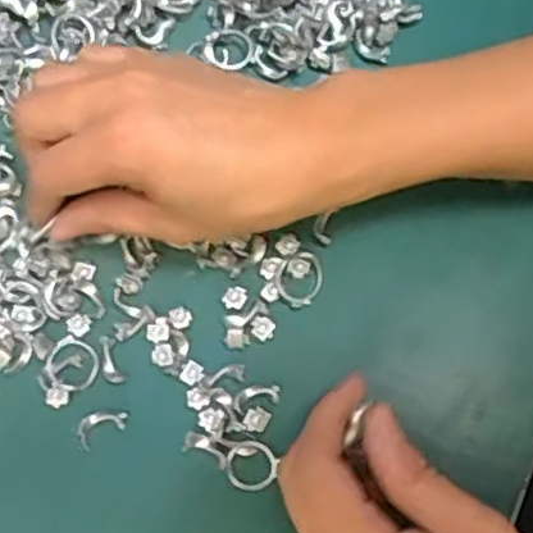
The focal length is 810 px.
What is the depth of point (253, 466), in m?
0.32
